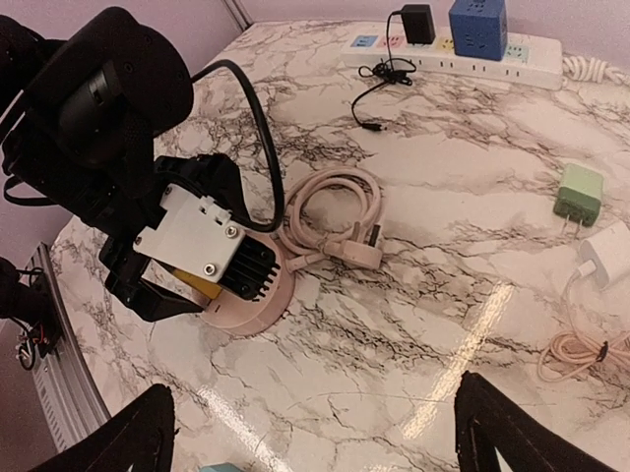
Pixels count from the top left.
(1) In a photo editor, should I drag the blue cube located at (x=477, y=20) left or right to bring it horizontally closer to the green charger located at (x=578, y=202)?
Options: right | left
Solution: right
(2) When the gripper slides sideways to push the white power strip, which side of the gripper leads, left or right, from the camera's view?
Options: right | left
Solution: right
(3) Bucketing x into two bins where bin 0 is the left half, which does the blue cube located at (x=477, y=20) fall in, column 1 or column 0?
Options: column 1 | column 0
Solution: column 1
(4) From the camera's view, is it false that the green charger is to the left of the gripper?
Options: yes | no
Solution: yes
